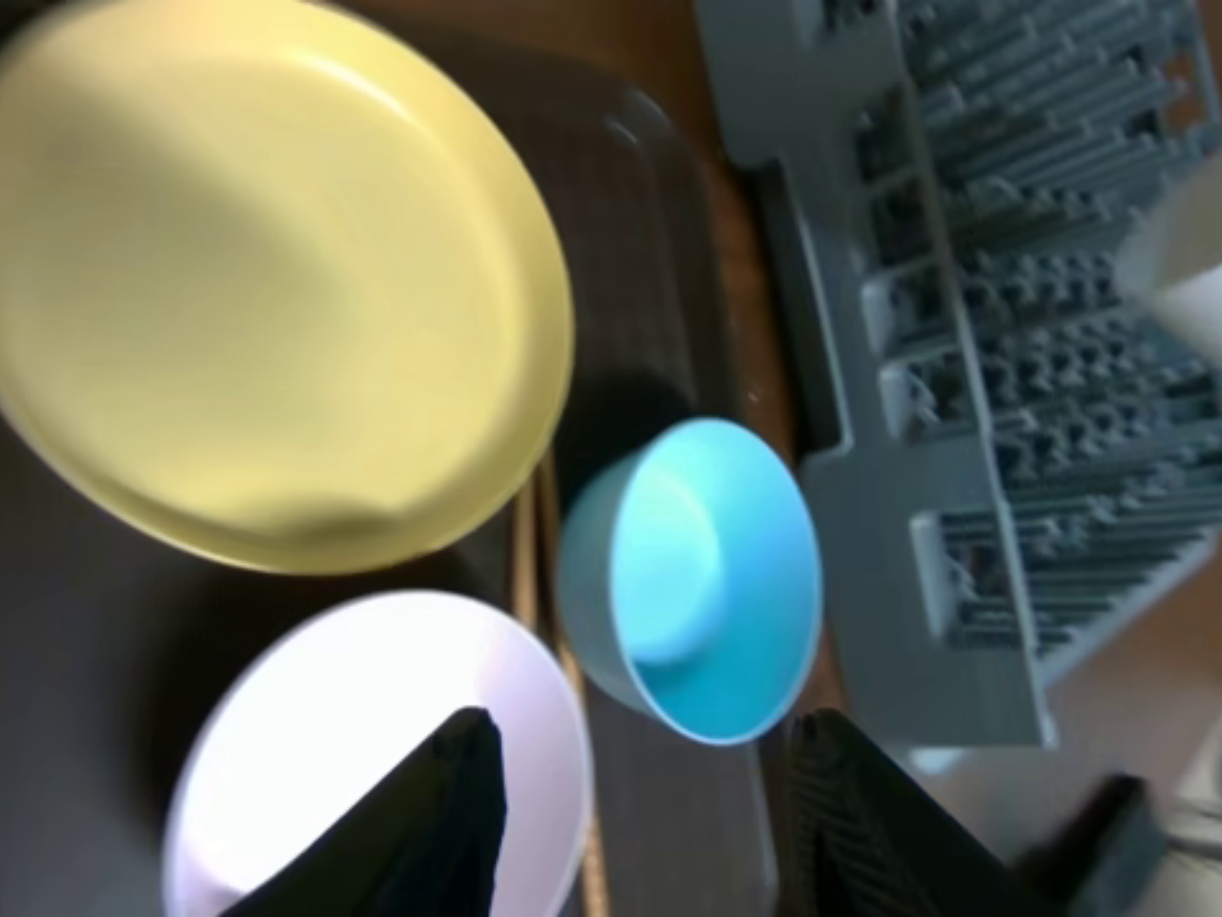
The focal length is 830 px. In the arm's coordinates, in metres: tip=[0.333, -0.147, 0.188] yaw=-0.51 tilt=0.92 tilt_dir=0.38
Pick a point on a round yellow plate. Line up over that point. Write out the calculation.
Round yellow plate: pixel (248, 255)
Going straight down, the gripper lands at: (251, 684)
Gap right in the image ≈ -0.005 m
Gap up in the image ≈ 0.131 m
Image right, in the arm's axes = (cos(yaw), sin(yaw)) = (cos(-0.51), sin(-0.51)) = (0.873, -0.488)
Image up, in the arm's axes = (-sin(yaw), cos(yaw)) = (0.488, 0.873)
Move = gap right × image right + gap up × image up = -0.005 × (0.873, -0.488) + 0.131 × (0.488, 0.873) = (0.060, 0.117) m
Target = tip + move = (0.333, -0.147) + (0.060, 0.117) = (0.393, -0.030) m
Distance to move = √(0.060² + 0.117²) = 0.131 m
Lined up before moving (within 0.02 m)? 0.131 ≥ 0.02, so no
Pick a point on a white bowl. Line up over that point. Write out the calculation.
White bowl: pixel (408, 658)
Going straight down, the gripper lands at: (251, 684)
Gap right in the image ≈ 0.058 m
Gap up in the image ≈ 0.005 m
Image right, in the arm's axes = (cos(yaw), sin(yaw)) = (cos(-0.51), sin(-0.51)) = (0.873, -0.488)
Image up, in the arm's axes = (-sin(yaw), cos(yaw)) = (0.488, 0.873)
Move = gap right × image right + gap up × image up = 0.058 × (0.873, -0.488) + 0.005 × (0.488, 0.873) = (0.053, -0.024) m
Target = tip + move = (0.333, -0.147) + (0.053, -0.024) = (0.386, -0.171) m
Distance to move = √(0.053² + (-0.024)²) = 0.058 m
Lined up before moving (within 0.02 m)? 0.058 ≥ 0.02, so no
